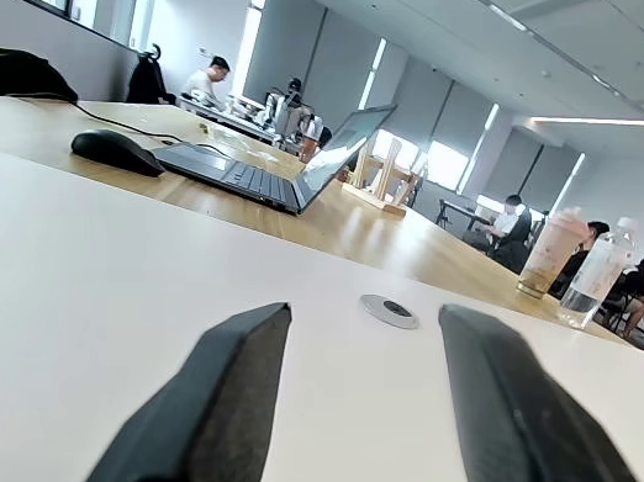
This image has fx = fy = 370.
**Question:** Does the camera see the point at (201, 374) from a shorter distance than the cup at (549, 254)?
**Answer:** Yes.

